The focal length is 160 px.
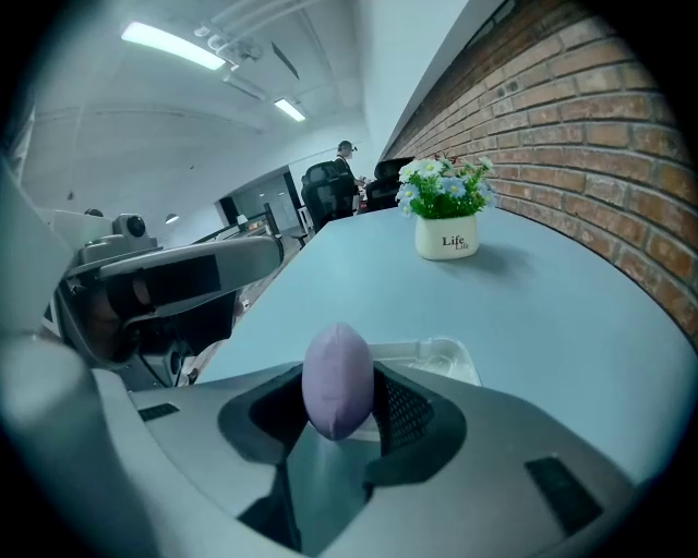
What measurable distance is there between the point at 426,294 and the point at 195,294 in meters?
0.24

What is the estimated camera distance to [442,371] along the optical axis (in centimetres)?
12.2

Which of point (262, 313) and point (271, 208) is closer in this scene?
point (262, 313)

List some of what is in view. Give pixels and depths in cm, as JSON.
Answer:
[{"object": "soap", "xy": [336, 379], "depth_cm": 7.0}, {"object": "dish", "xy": [447, 356], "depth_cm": 12.8}]

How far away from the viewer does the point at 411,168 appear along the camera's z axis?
0.21 m

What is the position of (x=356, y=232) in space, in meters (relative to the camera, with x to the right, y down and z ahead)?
(0.034, -0.181, 0.608)

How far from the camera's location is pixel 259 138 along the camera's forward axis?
3165 mm

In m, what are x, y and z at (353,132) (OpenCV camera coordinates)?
(0.165, -3.590, 3.196)

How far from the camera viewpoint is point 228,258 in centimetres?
7.4

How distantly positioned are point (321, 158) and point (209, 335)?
187.06 inches

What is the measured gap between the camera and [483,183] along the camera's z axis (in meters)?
0.19

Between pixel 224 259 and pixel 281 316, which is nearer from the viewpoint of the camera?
pixel 224 259

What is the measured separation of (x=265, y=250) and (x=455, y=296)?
22.5cm

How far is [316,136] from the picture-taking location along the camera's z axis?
3280 mm

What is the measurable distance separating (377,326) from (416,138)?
5.726 ft

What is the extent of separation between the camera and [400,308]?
0.21m

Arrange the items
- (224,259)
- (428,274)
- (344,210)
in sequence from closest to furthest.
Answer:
(224,259)
(428,274)
(344,210)

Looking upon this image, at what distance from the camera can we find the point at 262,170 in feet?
12.10
